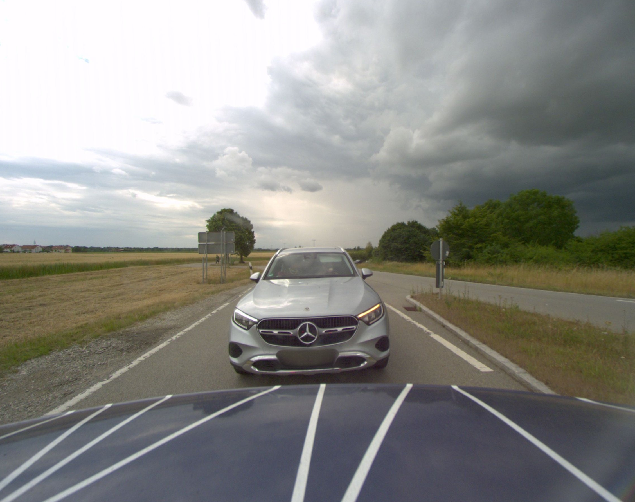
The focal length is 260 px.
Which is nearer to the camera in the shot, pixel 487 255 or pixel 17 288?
pixel 17 288

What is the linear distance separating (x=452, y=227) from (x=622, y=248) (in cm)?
1076

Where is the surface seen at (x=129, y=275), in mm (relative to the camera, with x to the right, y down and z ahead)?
(-14299, 1867, 19839)

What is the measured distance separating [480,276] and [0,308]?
22.4 m

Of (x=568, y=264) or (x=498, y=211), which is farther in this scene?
(x=498, y=211)

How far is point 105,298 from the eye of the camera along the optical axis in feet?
35.8

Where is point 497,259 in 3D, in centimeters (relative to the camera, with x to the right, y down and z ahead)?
(1467, 70, 2053)

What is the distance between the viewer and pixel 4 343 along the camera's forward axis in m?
5.32

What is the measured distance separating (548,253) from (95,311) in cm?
2682

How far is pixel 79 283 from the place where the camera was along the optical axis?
15311 mm

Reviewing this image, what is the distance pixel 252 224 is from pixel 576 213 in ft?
140

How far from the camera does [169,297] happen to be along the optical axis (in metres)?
10.8

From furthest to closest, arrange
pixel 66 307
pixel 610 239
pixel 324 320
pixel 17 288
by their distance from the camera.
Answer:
pixel 610 239 > pixel 17 288 > pixel 66 307 > pixel 324 320

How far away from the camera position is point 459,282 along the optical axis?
47.7 feet

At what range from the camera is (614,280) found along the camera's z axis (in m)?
11.1

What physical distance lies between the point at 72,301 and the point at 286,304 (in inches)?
457

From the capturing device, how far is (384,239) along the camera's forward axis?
52099 mm

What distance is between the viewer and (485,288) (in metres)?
11.7

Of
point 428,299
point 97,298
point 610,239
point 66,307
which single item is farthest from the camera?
point 610,239

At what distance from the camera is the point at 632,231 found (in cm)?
1703

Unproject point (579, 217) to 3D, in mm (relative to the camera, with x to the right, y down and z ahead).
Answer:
(25686, -3305, 24514)

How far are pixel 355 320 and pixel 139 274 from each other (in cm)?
2261

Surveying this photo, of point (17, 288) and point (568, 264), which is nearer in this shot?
point (17, 288)
